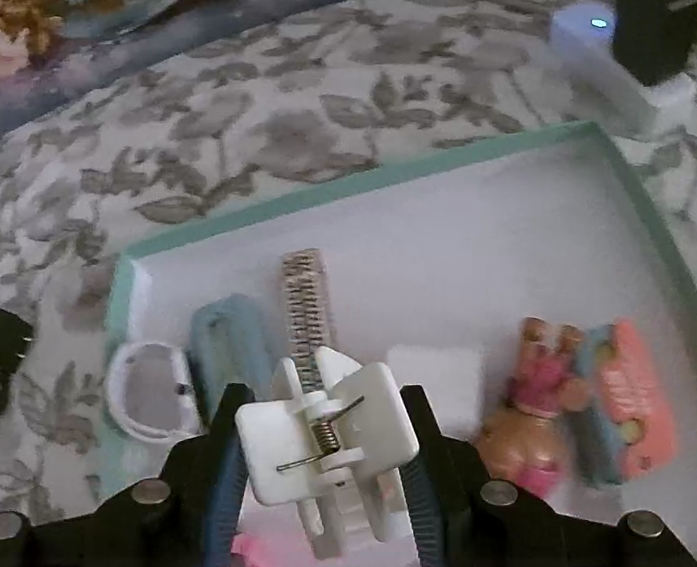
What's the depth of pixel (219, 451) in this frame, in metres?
0.092 metres.

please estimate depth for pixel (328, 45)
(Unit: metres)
0.376 metres.

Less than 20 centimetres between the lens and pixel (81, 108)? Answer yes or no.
No.

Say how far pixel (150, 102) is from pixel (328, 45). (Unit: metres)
0.165 metres.

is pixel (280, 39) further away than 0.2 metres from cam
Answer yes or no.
Yes.

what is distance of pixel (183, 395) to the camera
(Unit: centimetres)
21.8 centimetres.

